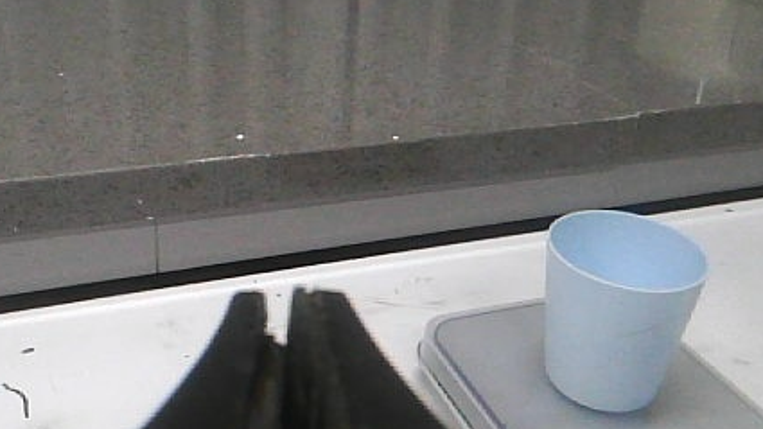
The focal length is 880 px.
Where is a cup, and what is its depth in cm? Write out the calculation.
Pixel: (609, 336)
Opposite edges: (623, 412), (627, 213)
Size in the image = sqrt((627 - 623)^2 + (412 - 213)^2) = 199 px
Physical size: about 10.2 cm
Depth = focal length * physical size / size in the image = 880 * 10.2 / 199 = 45.1 cm
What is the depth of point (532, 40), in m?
0.85
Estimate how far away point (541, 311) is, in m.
0.53
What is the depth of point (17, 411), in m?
0.50
